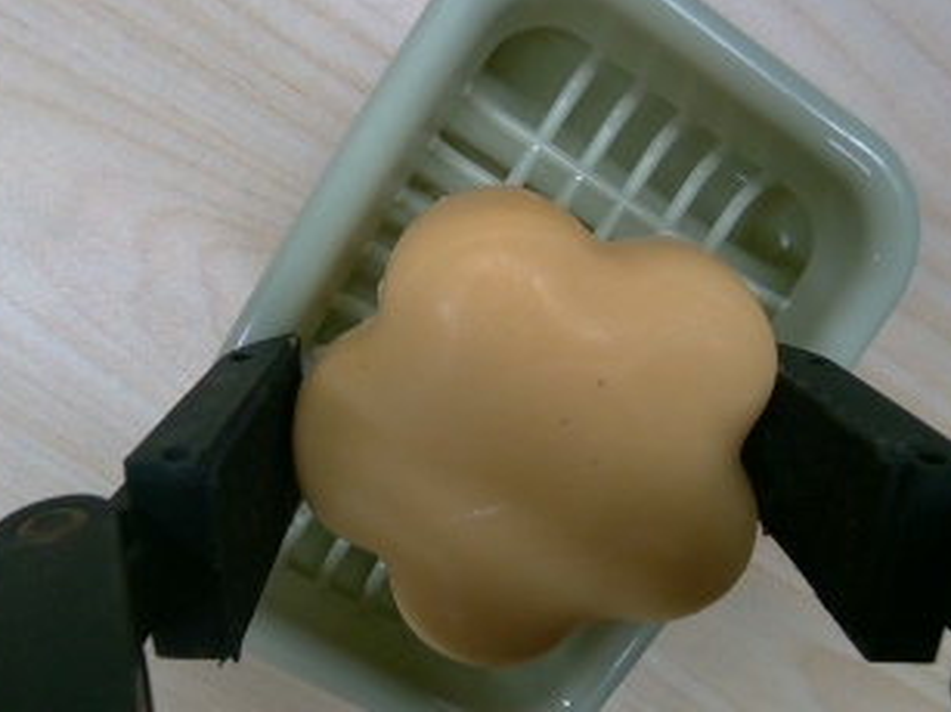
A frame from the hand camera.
Is the flower-shaped soap bar too wide to be grasped by fingers that can open only to 4 centimeters? Yes or no? Answer: Yes
Going from the flower-shaped soap bar @ <528, 410> to the pale green slatted soap dish @ <574, 85>, what are the camera-frame left/right, up/down and forward/back distances? Round it. Answer: Right by 1 centimeter, then up by 5 centimeters, then forward by 4 centimeters
